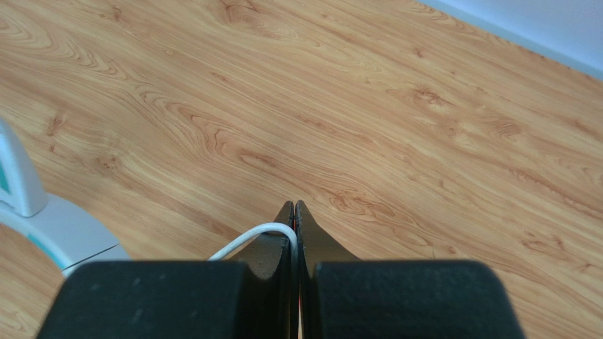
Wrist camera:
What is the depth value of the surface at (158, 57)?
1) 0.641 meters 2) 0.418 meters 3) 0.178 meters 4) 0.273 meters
2)
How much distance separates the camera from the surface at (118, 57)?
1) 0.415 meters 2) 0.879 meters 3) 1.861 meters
1)
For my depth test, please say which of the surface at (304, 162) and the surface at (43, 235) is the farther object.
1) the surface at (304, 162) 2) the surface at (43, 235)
1)
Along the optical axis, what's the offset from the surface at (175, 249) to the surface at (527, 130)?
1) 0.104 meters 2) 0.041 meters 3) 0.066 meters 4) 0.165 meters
3)
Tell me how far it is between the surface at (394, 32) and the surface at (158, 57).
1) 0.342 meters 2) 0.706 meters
1)
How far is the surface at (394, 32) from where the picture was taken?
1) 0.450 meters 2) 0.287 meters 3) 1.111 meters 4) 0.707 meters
1)
